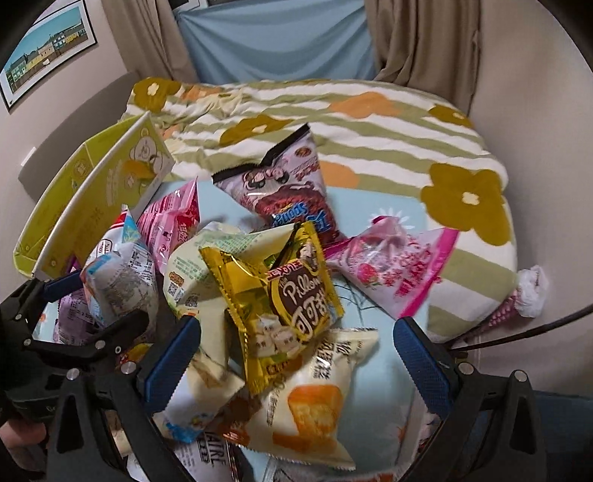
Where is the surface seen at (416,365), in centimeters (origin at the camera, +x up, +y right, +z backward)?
(-5.3, 5.2, -7.9)

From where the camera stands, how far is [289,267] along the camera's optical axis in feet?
0.440

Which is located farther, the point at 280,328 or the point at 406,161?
the point at 406,161

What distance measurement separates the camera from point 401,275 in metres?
0.178

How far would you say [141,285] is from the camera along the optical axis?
0.152 meters

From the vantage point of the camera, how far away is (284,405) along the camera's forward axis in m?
0.118

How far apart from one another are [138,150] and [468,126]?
105.3 cm

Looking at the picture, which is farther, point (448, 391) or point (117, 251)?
point (117, 251)

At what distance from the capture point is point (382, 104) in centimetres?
73.4

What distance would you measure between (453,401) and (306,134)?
0.742 feet

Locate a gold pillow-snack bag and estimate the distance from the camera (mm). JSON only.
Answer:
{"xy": [280, 297], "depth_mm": 121}

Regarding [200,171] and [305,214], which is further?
[200,171]

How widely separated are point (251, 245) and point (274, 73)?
1.548 m

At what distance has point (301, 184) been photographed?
19.7 cm

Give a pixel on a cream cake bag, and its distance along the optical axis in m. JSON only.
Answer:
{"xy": [313, 403], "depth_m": 0.118}

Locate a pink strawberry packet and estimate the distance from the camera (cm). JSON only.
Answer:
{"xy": [393, 272], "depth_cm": 17.8}

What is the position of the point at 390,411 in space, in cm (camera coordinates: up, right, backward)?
(-13.9, 7.9, -14.0)

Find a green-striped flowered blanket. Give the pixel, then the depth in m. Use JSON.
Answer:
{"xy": [370, 120], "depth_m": 0.691}

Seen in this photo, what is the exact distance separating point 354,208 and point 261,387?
21.6cm

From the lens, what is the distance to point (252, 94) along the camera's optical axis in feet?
3.003

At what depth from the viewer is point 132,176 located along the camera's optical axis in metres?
0.275
